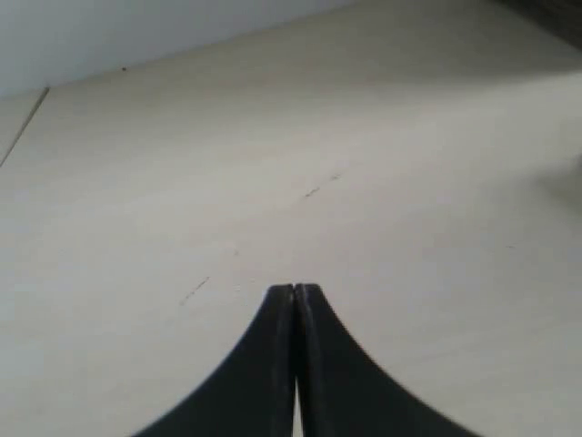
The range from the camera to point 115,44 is 62.4 centimeters.
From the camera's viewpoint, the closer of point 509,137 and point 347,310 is point 347,310.
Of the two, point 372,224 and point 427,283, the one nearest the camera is point 427,283.
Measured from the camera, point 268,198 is 37.9 centimeters away.
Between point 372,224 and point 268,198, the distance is 9.5 centimeters.
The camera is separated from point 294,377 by 9.7 centimeters.
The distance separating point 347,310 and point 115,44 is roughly 52.2 centimeters.
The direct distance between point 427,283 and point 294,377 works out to 20.8 centimeters.
